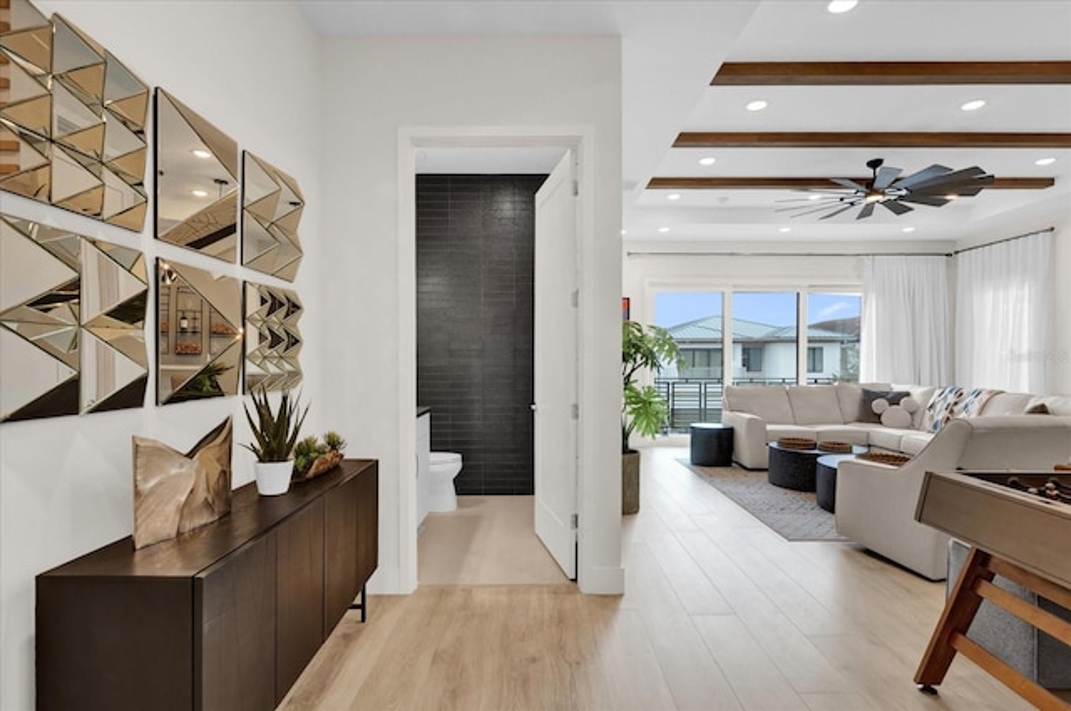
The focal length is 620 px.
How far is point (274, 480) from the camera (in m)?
2.057
